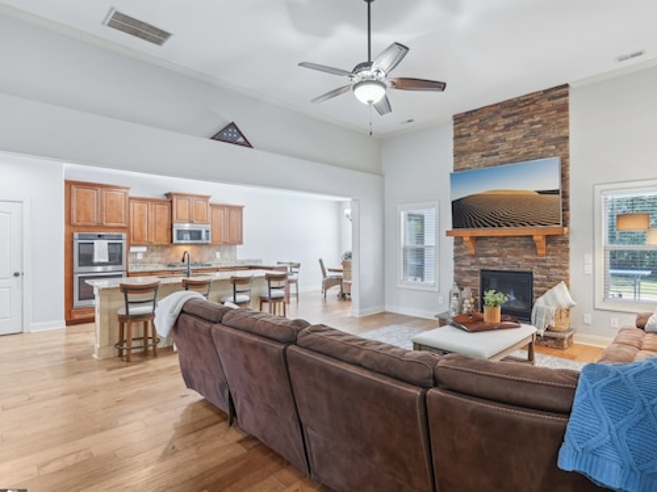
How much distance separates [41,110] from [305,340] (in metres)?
3.69

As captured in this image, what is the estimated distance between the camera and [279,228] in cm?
1036

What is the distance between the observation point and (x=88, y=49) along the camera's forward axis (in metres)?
4.07

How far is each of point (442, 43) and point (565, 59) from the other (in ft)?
5.14

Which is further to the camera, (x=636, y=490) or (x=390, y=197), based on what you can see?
(x=390, y=197)

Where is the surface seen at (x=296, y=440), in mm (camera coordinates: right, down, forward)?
(-172, 1116, 2135)

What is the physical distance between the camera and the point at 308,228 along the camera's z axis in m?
11.0

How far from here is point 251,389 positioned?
7.83 feet

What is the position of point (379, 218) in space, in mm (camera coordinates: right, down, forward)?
(1029, -551, 7048)

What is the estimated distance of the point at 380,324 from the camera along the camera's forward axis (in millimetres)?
6012

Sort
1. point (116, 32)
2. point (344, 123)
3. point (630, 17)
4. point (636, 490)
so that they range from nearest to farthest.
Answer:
point (636, 490), point (630, 17), point (116, 32), point (344, 123)

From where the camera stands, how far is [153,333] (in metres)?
4.79

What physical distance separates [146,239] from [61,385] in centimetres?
451

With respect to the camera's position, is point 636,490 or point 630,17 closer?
point 636,490

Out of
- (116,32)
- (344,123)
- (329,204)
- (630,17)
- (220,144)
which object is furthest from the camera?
(329,204)

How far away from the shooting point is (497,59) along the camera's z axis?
3947mm

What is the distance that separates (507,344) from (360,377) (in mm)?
2092

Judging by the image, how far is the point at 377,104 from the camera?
348 cm

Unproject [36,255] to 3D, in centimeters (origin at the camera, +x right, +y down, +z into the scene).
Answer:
(-444, 13, 604)

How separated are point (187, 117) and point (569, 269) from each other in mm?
5437

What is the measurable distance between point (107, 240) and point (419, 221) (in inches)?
224

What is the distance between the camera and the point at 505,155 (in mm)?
5233

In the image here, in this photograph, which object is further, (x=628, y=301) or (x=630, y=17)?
(x=628, y=301)
